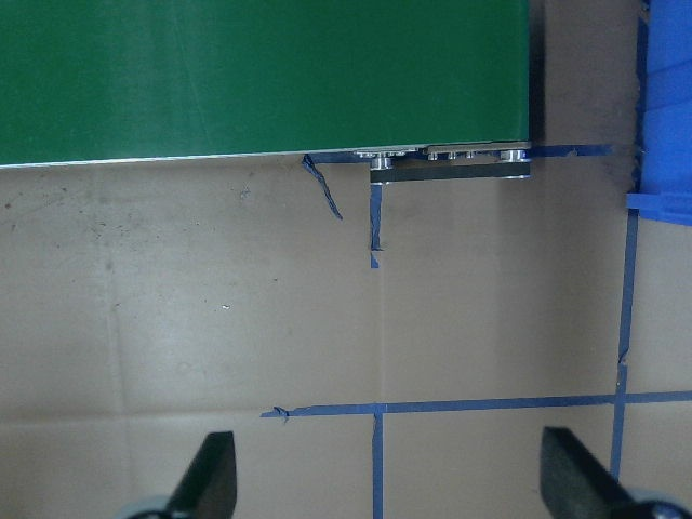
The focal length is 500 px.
> How far does the hand have to reach forward to get level with the blue bin located at (664, 197)?
(A) 0.258 m
(B) 0.130 m
(C) 1.013 m
(D) 0.511 m
(A) 0.258 m
> how much up/down does the arm need to go, in the gripper frame, to face the blue bin located at (664, 197) straight on
(A) down 0.080 m
(B) up 0.080 m
(B) up 0.080 m
> Identify whether the blue bin located at (664, 197) is left or right of the gripper in the image.
(A) right
(B) left
(A) right
